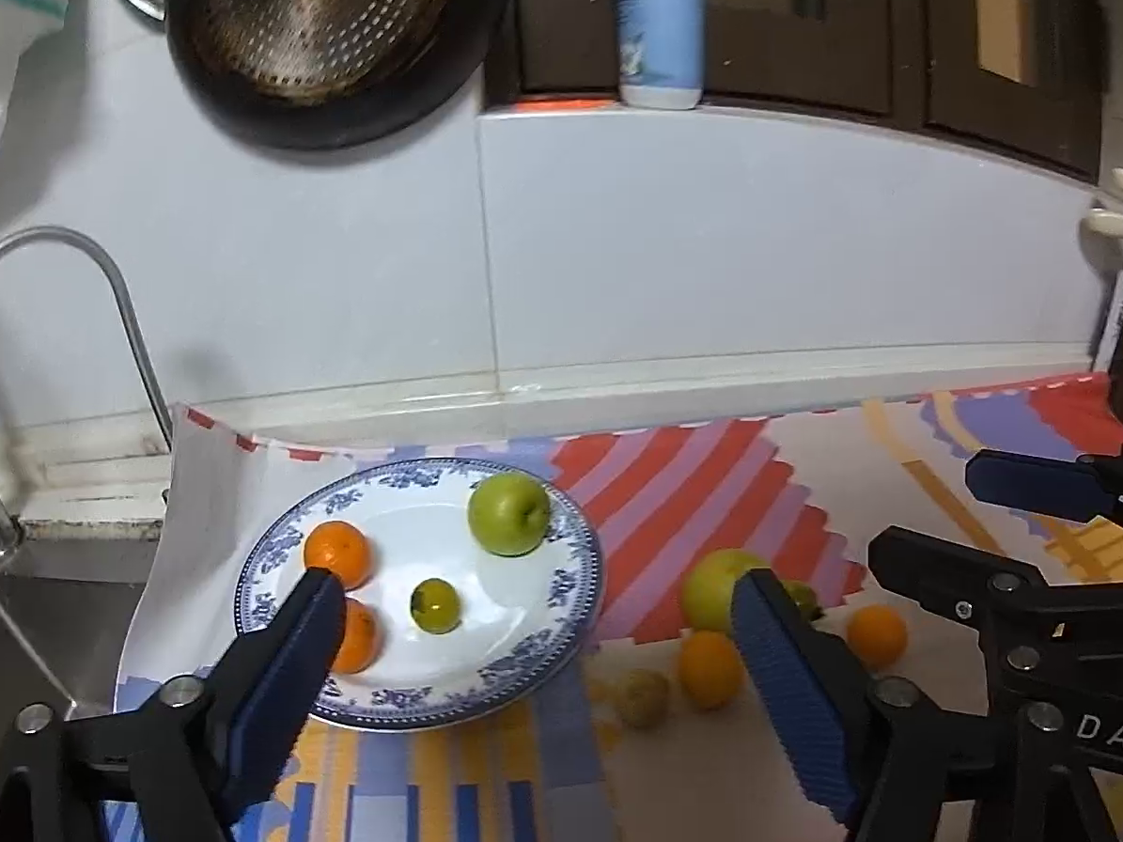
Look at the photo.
<question>Roughly where is the green apple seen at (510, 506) relative to the camera, in cm? Use x right, y down, z forward for the axes and give x, y, z.</question>
<answer>(-1.5, 4.8, 32.6)</answer>
